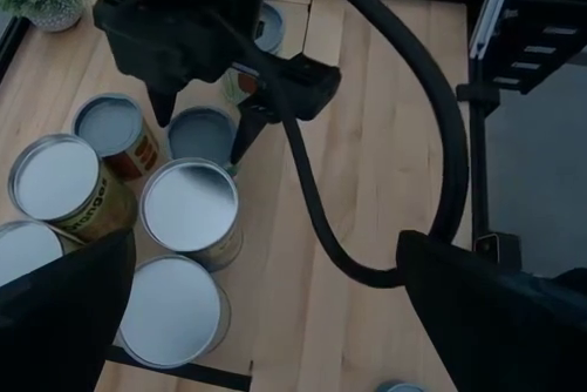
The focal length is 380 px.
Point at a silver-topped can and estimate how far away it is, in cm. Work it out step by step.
Position in the image: (191, 197)
Opposite edges: (175, 251), (219, 167)
Size in the image = sqrt((219 - 175)^2 + (251 - 167)^2) = 95 px
Real size: about 6.7 cm
Distance = focal length * real size / size in the image = 380 * 6.7 / 95 = 26.8 cm
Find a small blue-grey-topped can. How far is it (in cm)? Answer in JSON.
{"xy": [202, 134], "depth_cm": 33.1}
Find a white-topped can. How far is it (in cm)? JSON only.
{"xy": [21, 245], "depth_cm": 25.9}
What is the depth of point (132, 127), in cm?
33.8
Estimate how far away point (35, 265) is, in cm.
25.4
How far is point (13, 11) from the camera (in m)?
0.56
